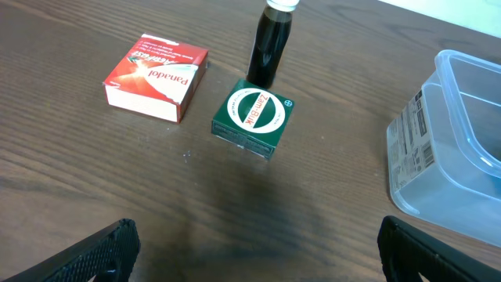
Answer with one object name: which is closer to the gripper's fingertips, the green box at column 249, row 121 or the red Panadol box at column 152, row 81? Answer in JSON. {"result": "green box"}
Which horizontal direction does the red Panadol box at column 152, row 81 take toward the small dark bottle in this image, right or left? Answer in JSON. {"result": "right"}
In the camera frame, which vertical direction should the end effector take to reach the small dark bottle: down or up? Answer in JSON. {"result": "up"}
